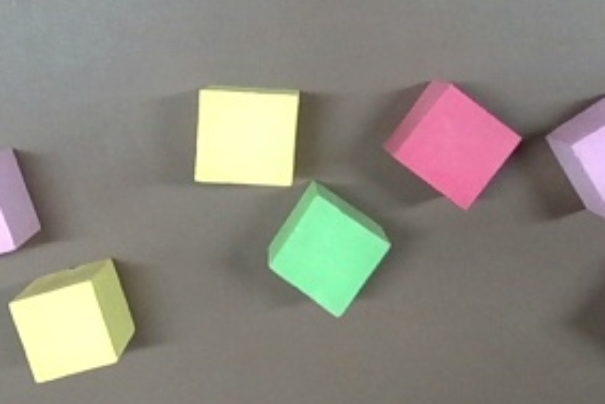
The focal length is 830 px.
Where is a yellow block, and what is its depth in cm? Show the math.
Position in the image: (71, 319)
Endpoints: (19, 340), (128, 303)
Apparent size = sqrt((128 - 19)^2 + (340 - 303)^2) = 115 px
Actual size: about 8.2 cm
Distance = focal length * actual size / apparent size = 830 * 8.2 / 115 = 59.2 cm
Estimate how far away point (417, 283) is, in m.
0.612
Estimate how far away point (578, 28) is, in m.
0.584
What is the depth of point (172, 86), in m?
0.595
